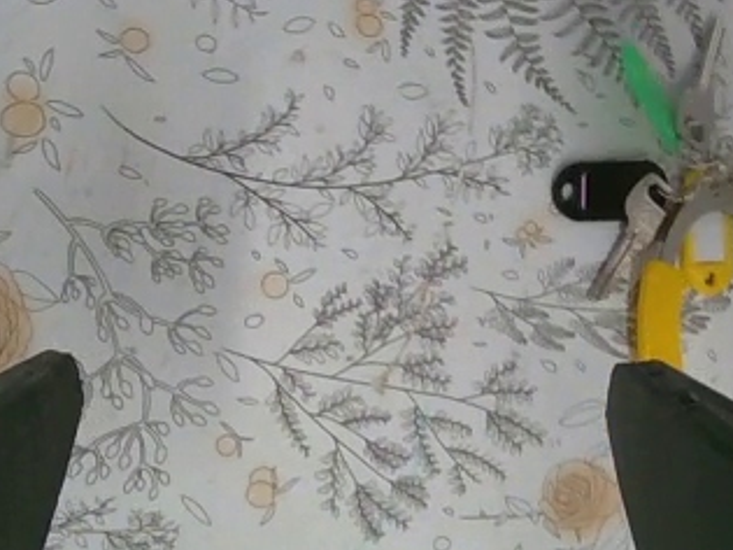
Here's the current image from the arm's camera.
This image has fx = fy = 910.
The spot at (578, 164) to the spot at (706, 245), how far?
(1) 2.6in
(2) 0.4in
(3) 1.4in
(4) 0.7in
(1)
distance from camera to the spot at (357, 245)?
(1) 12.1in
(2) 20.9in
(1)
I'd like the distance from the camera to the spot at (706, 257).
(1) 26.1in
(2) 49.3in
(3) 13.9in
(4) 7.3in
(3)
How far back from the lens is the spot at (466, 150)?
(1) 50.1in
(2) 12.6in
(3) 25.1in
(2)
